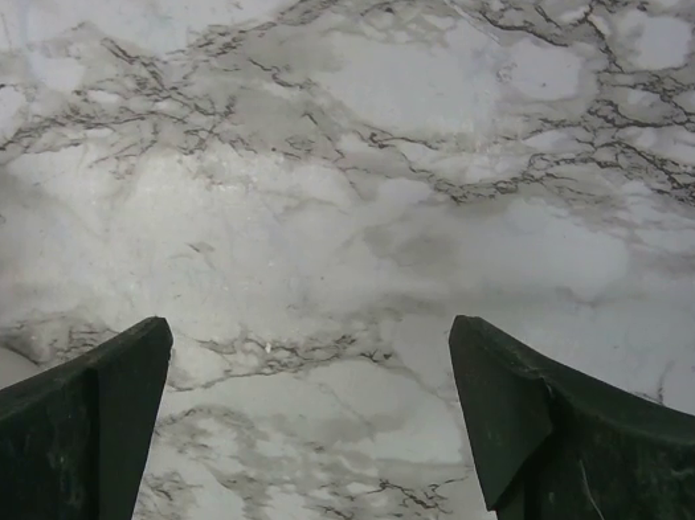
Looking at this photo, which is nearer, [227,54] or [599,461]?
[599,461]

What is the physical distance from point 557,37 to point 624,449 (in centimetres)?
19.8

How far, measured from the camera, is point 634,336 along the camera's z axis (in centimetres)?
22.6

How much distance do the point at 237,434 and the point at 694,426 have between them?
0.236m

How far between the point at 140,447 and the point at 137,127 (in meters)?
0.185

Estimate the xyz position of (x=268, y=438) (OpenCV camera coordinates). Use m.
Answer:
(-0.041, 0.092, 0.267)

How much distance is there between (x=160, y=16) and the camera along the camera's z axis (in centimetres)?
25.0

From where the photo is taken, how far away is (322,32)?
0.773 ft

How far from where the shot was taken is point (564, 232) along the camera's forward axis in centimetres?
22.6

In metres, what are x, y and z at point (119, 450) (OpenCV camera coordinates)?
(-0.050, 0.041, 0.111)

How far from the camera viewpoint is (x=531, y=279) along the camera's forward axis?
0.759ft

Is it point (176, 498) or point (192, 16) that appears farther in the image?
point (176, 498)

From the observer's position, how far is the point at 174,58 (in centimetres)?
25.1

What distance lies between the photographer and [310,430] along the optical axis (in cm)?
26.2

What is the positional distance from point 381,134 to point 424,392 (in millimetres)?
122

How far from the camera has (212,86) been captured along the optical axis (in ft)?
0.817

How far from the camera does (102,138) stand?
0.867ft

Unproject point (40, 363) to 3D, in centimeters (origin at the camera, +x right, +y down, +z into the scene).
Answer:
(-17.6, 5.9, 29.1)

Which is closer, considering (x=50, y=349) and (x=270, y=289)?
(x=270, y=289)

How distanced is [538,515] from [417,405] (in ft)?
0.525

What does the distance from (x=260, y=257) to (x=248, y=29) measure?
0.352 ft

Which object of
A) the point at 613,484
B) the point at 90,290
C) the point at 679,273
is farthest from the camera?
the point at 90,290

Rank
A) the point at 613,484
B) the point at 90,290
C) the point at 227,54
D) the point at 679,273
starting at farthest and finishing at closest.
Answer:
the point at 90,290 > the point at 227,54 > the point at 679,273 > the point at 613,484
